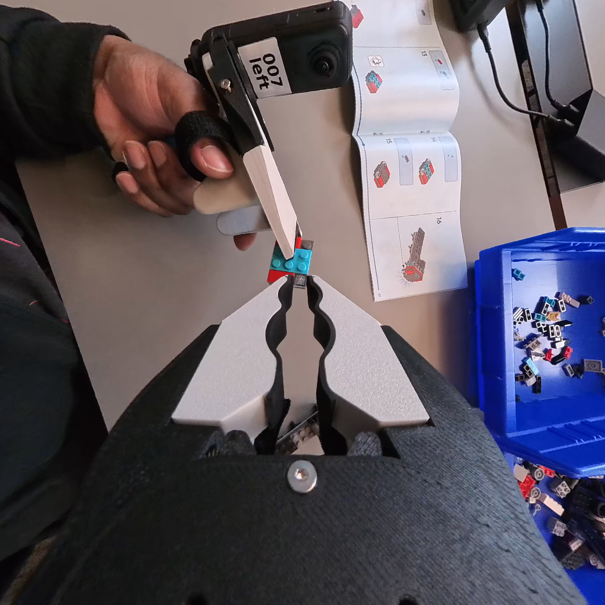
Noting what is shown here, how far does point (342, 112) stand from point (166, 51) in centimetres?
18.9

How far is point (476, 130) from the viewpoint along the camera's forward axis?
319mm

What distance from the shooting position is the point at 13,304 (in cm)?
19.7

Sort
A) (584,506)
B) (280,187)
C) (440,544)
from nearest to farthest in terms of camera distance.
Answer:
(440,544) < (280,187) < (584,506)

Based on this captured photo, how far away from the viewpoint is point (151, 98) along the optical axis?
0.545 feet

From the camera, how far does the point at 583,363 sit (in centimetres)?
34.4

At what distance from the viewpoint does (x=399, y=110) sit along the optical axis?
0.938 feet

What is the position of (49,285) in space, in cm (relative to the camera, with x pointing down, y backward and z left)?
(-1.5, -22.7, 22.6)

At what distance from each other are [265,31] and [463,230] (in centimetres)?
28.5

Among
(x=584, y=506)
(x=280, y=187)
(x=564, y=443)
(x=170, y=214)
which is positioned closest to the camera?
(x=280, y=187)

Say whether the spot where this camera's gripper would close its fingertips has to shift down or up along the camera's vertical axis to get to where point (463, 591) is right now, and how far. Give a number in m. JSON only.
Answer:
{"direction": "down", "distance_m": 0.058}

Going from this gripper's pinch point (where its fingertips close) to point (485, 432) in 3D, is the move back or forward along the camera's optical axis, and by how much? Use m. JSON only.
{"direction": "back", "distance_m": 0.090}

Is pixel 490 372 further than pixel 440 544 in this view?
Yes

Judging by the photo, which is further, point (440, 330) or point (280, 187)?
point (440, 330)

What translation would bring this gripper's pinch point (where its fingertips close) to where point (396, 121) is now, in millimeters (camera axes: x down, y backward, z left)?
(-193, -138, -110)

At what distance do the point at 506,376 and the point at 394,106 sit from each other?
0.32 meters

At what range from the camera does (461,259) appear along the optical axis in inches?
12.46

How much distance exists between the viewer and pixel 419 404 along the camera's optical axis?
0.07 metres

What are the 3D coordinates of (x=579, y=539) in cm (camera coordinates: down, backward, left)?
(30.9, -33.1, -36.2)

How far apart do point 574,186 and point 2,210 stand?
0.65 metres

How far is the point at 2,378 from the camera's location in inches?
7.38

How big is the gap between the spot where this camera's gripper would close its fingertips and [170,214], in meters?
0.14

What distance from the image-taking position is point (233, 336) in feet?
0.30

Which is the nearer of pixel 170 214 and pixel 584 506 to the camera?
pixel 170 214

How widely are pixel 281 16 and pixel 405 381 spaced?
0.817 feet

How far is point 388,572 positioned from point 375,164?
0.32 m

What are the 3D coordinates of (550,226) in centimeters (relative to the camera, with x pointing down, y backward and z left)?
(-10.2, -34.0, -33.2)
